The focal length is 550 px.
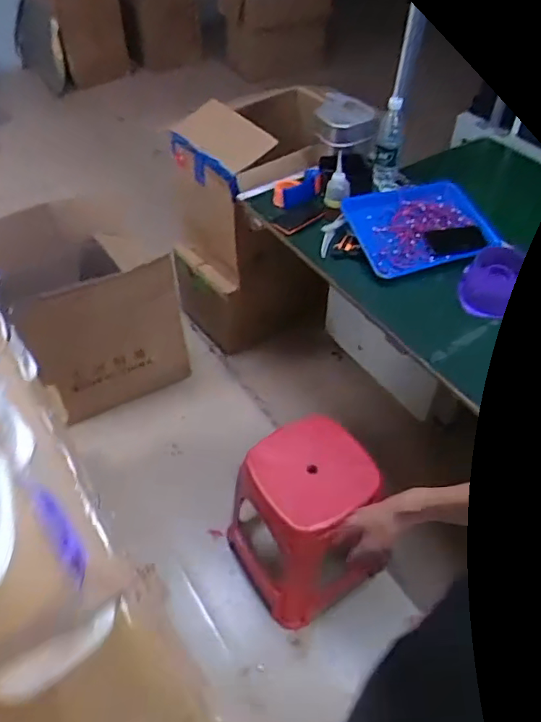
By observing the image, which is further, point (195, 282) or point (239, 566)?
point (195, 282)

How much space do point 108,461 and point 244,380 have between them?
504 millimetres

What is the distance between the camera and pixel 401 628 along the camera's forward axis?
1.390 metres

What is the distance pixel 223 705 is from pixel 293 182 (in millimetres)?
1236

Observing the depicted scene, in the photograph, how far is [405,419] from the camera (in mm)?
1605

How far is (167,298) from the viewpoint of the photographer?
1.651 m

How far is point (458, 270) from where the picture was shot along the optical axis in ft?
3.956

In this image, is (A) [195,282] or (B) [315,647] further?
(A) [195,282]

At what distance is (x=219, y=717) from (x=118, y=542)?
0.514 metres

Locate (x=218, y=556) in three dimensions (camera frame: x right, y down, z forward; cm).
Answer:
(-14.5, 54.0, 151.9)

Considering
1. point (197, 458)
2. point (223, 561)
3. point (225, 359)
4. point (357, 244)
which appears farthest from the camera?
point (225, 359)

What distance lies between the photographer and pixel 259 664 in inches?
52.62

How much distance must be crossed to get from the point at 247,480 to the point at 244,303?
0.791m

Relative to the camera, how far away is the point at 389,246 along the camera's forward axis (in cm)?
124.9

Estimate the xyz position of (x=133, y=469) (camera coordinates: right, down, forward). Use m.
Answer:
(-0.409, 0.323, 1.642)

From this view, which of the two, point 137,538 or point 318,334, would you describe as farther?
point 318,334

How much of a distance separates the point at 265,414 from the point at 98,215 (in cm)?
81.3

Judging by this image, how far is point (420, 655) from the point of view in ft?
2.058

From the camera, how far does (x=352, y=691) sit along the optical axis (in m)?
1.290

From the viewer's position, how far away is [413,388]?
1.600 m

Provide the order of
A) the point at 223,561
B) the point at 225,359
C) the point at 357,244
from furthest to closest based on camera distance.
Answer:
the point at 225,359 > the point at 223,561 > the point at 357,244

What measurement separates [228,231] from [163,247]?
0.240 metres

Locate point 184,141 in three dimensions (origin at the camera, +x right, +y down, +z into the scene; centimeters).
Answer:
(-24.4, -62.6, 157.0)
